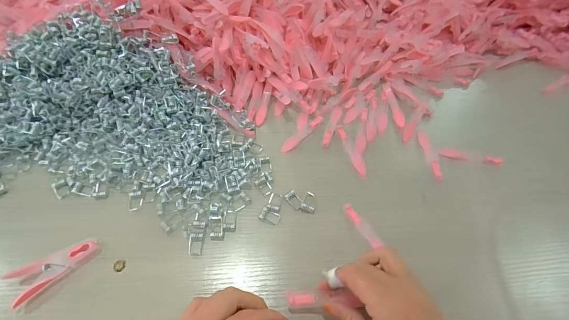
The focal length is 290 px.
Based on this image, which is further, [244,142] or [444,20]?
[444,20]

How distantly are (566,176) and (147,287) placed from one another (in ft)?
1.673

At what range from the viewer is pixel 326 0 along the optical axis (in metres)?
0.465

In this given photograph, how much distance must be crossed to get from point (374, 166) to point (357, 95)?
0.118 m

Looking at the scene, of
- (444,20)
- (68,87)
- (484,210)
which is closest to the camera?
(484,210)

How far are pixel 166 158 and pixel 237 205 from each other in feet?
0.351

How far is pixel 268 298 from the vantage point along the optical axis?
0.283 m

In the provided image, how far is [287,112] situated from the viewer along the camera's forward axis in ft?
1.384

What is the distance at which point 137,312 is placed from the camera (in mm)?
276

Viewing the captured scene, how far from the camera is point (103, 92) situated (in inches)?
14.77

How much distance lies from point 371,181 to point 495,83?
305 millimetres

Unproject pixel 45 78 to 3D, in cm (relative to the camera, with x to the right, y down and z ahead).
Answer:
(-30.6, -10.4, 37.8)

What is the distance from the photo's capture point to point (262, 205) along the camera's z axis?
1.110 feet

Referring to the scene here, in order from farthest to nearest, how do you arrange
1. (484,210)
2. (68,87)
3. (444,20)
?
(444,20) → (68,87) → (484,210)

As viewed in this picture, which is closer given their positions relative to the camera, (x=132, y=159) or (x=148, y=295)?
(x=148, y=295)

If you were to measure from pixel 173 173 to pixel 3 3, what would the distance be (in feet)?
1.424

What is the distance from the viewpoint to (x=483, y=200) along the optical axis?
0.341 meters

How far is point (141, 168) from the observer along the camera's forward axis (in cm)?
35.5

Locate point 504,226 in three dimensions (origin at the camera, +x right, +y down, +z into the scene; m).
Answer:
(0.246, 0.074, 0.329)

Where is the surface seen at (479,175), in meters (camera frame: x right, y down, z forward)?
(0.239, 0.019, 0.361)

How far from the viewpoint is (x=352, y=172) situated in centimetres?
36.8

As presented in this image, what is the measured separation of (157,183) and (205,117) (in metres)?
0.107

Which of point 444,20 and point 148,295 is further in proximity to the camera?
point 444,20
